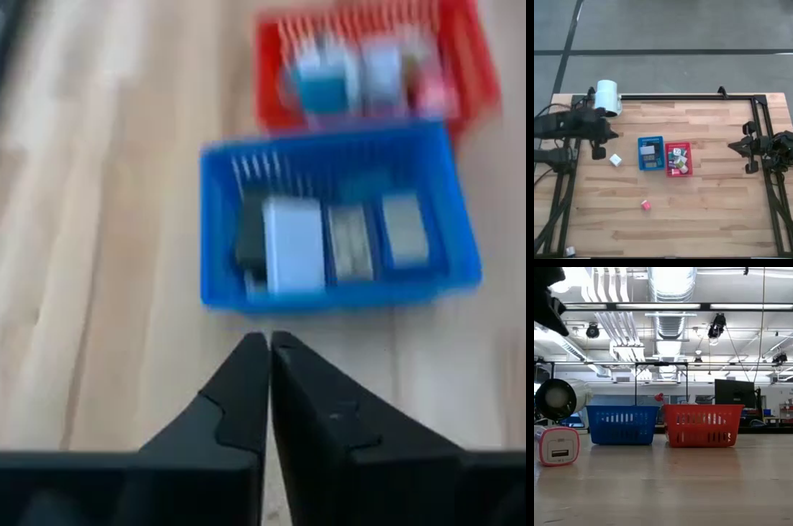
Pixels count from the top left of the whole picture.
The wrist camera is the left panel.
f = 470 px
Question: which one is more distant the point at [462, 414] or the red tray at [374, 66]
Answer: It would be the red tray at [374, 66].

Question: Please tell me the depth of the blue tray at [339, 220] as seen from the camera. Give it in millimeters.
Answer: Depth: 318 mm.

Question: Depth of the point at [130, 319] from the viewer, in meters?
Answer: It's 0.332 m away.

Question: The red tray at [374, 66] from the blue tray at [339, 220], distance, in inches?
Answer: Looks like 4.3 in.

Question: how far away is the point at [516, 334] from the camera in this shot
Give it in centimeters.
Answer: I'd estimate 29.9 cm.

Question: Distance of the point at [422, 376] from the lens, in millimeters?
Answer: The depth is 294 mm.

